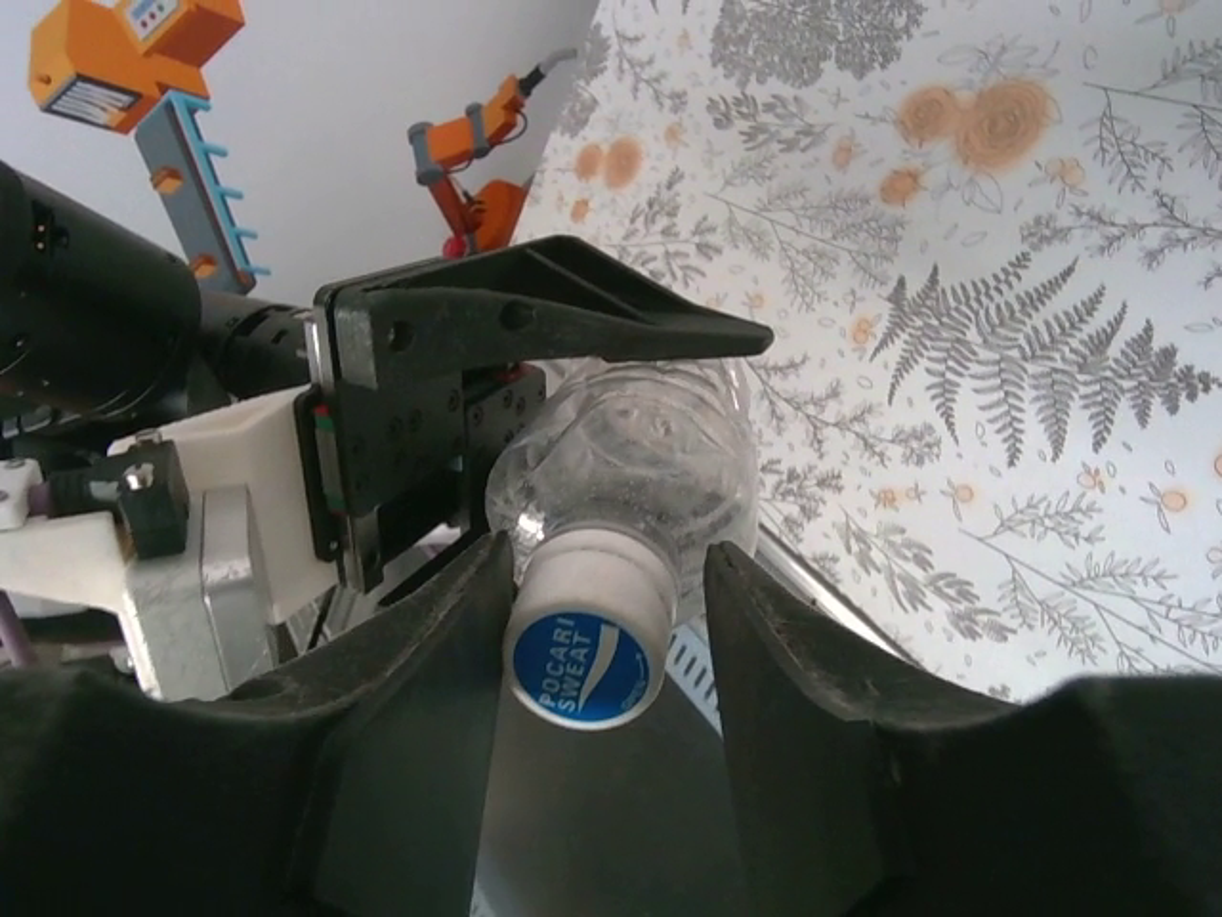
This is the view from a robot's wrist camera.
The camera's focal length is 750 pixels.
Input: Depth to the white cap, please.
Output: 13.0 cm
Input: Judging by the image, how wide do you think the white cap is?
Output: 2.8 cm
